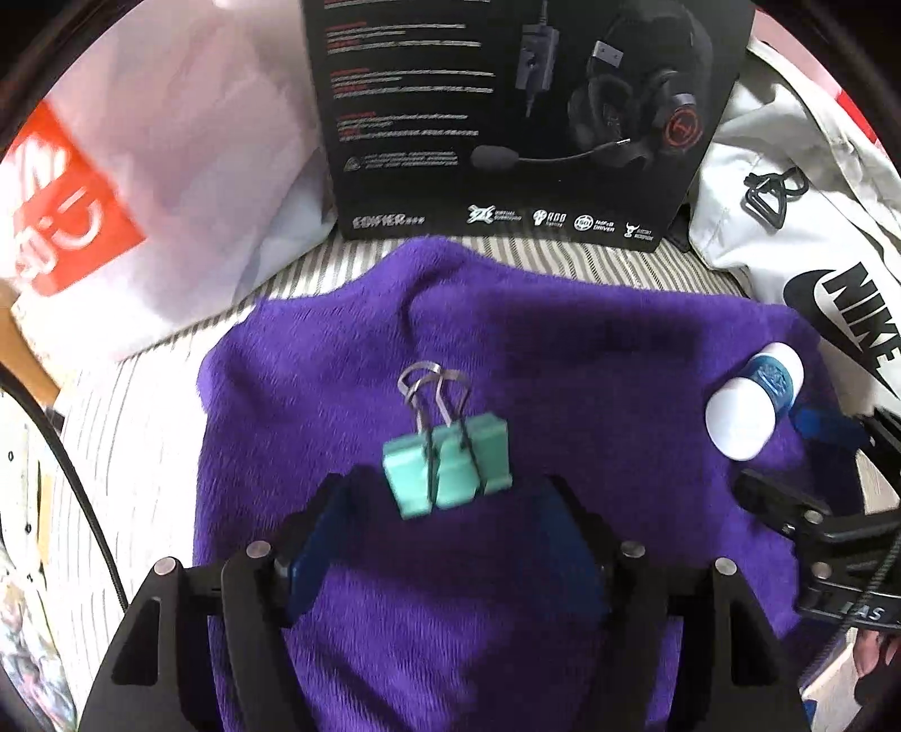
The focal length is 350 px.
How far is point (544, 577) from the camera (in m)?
0.11
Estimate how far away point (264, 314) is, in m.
0.12
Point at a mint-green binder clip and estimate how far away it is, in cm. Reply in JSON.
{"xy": [445, 466], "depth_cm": 11.1}
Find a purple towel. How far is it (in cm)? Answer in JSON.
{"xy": [442, 624], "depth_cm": 10.1}
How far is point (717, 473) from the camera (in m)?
0.12
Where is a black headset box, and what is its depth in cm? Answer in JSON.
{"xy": [570, 120], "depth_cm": 11.8}
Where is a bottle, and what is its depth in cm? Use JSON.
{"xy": [743, 415], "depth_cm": 10.9}
